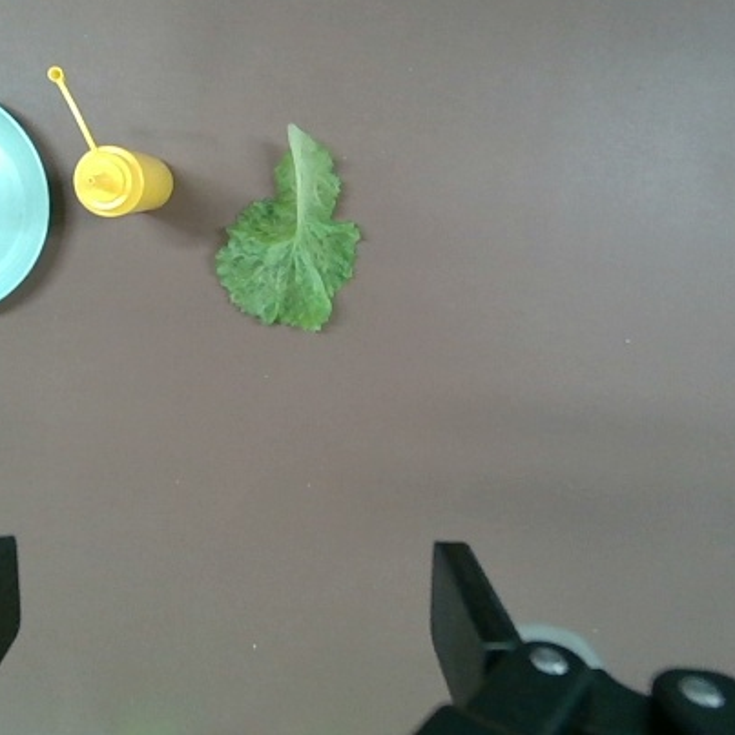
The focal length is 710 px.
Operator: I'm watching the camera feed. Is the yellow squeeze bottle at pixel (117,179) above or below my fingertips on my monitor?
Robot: above
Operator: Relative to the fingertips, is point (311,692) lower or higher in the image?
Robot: lower
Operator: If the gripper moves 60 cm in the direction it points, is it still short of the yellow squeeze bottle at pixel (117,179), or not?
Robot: no
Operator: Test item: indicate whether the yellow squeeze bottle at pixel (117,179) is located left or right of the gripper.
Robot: left
